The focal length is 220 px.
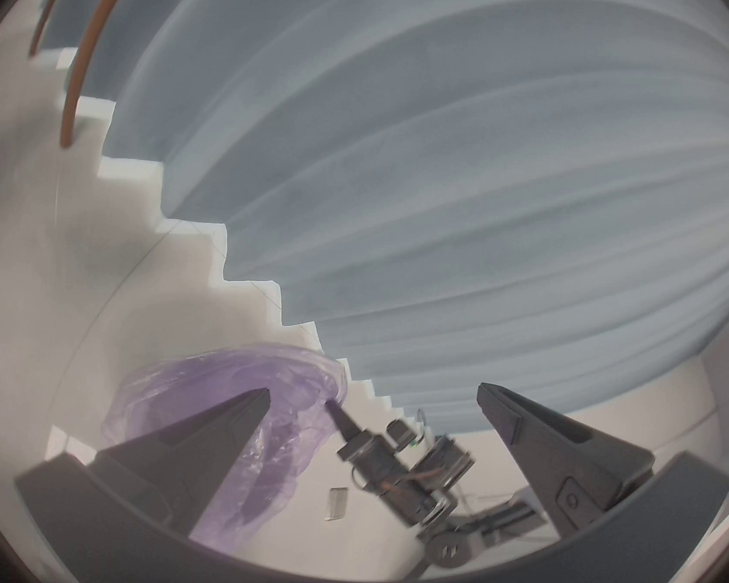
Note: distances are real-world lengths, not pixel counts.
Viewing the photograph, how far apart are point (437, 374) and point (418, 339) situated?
0.859 ft

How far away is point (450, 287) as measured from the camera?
0.41 m

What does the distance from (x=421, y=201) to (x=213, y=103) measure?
376 mm

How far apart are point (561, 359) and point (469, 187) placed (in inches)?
29.36

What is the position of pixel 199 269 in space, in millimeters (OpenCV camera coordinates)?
(-373, -46, 437)

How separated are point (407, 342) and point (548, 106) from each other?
1.939 ft

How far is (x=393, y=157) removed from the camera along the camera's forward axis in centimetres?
29.8

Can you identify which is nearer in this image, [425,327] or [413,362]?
[425,327]

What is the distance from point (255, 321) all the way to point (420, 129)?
0.57 meters

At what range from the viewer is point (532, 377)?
0.71 metres

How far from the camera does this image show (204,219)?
0.41 meters

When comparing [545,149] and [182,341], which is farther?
[182,341]

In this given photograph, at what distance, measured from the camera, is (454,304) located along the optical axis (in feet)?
1.70

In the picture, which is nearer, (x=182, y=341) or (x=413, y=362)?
(x=182, y=341)

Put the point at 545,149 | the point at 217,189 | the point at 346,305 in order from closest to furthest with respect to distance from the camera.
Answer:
the point at 545,149
the point at 217,189
the point at 346,305

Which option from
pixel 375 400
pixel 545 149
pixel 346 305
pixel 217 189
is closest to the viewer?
pixel 545 149

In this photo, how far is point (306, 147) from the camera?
297mm

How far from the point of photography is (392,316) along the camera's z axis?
0.60 metres

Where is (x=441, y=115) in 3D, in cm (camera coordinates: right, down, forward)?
(11.0, -25.2, 25.7)

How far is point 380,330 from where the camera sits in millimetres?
622

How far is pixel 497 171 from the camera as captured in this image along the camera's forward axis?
0.23 metres

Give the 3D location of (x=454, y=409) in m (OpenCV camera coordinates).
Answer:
(0.458, 0.607, 1.032)

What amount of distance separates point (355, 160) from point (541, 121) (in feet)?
0.91
